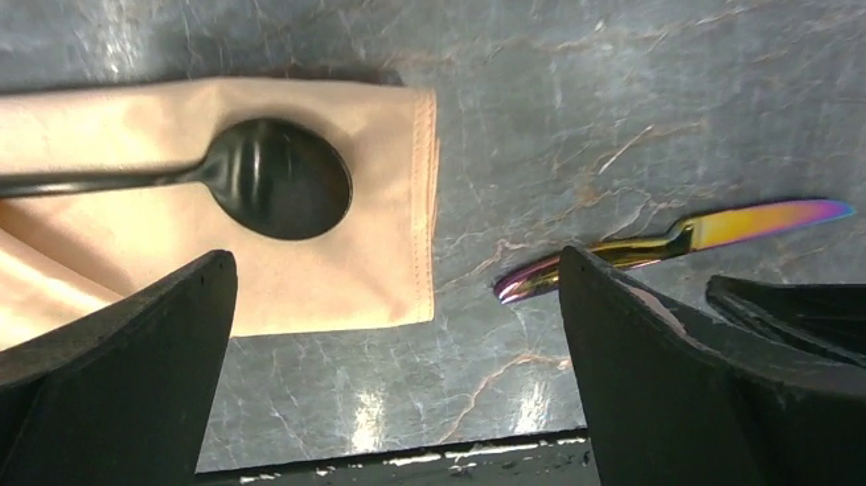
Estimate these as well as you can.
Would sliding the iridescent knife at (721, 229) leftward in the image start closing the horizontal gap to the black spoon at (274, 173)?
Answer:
Yes.
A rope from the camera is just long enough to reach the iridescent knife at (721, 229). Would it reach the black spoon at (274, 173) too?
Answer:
Yes.
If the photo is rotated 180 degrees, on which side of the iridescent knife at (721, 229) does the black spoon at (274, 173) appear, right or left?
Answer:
Right.
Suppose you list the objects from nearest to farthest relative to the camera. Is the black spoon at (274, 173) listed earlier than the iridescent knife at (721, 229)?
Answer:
Yes.
